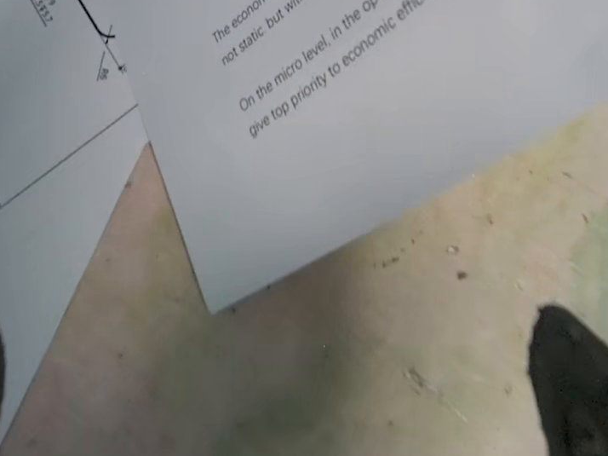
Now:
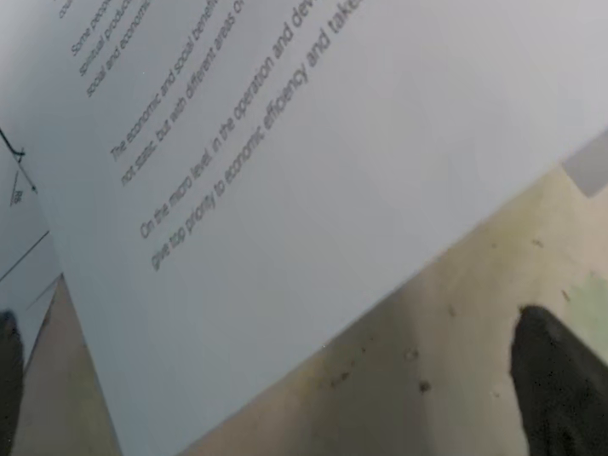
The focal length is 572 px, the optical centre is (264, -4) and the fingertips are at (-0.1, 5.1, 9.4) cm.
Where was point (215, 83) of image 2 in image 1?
out of view
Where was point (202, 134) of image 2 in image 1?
[321, 23]
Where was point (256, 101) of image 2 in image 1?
out of view
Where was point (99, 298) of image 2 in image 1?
[188, 160]
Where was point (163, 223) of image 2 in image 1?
[265, 98]
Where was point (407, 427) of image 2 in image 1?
[444, 304]
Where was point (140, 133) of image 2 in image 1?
[248, 20]
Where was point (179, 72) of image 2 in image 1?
out of view
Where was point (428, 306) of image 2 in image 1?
[470, 213]
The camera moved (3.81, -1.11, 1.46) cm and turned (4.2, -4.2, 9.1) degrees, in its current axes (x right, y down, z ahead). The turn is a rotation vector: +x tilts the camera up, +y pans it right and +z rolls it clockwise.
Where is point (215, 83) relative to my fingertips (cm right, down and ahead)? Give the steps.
In image 1: out of view, so can't triangulate
Depth by eye ~ 11.0 cm
Right of the camera = (x - centre x) * depth / focal length = (215 - 264) * 11.0 / 572 = -0.9 cm
Down from the camera = (y - centre y) * depth / focal length = (83 - (-4)) * 11.0 / 572 = 1.7 cm
From the fingertips = (right, down, depth) - fingertips = (-0.9, 1.7, 11.0) - (-0.1, 5.1, 9.4) = (-0.8, -3.4, 1.6) cm
Between the fingers? no
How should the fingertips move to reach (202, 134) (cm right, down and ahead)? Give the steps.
In image 1: (321, 23)
Lens distortion: small
Without the rotation = (321, 23) rotated by (-4.2, 4.2, -9.1) degrees = (371, 53)
Shift in x = 371 - 202 = 169 px
Pixels from centre = 371 - 264 = 107 px
Depth = (focal length * move right - pixels from centre * move ahead) / shift = (572 * 3.81 - 107 * 1.46) / 169 = (2179.32 - 156.22) / 169 = 2023.1 / 169 = 12.0 cm
Right of the camera ~ -1.3 cm
Down from the camera ~ 2.7 cm
From the fingertips = (right, down, depth) - fingertips = (-1.3, 2.7, 12.0) - (-0.1, 5.1, 9.4) = (-1.2, -2.4, 2.6) cm
Between the fingers? no
